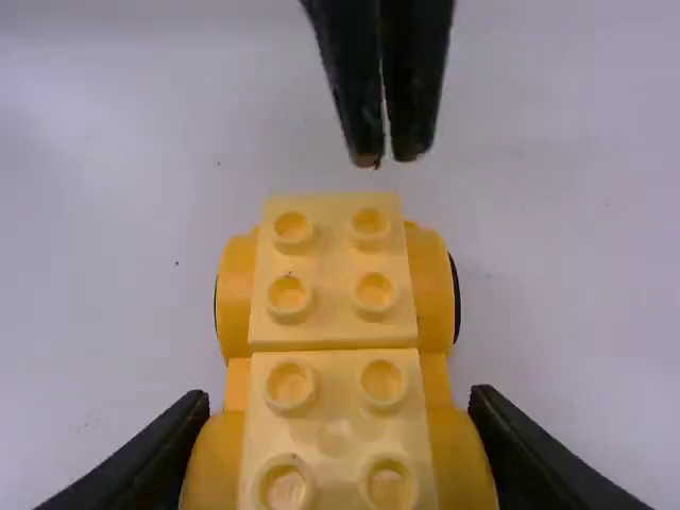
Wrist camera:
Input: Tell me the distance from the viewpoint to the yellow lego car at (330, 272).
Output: approx. 0.088 m
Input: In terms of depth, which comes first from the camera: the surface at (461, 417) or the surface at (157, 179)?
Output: the surface at (461, 417)
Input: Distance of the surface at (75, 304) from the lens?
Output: approx. 0.133 m
